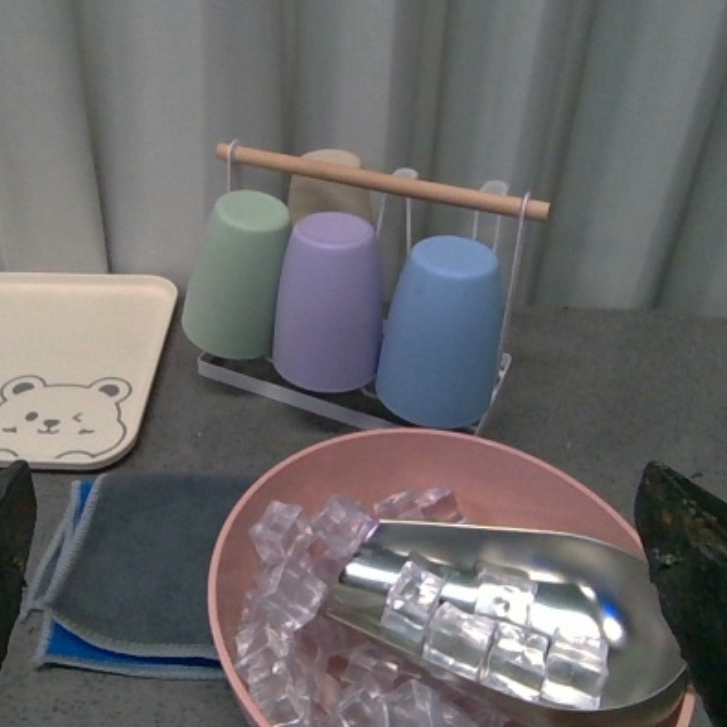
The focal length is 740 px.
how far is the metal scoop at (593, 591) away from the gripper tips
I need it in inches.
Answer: ~10.3 inches.
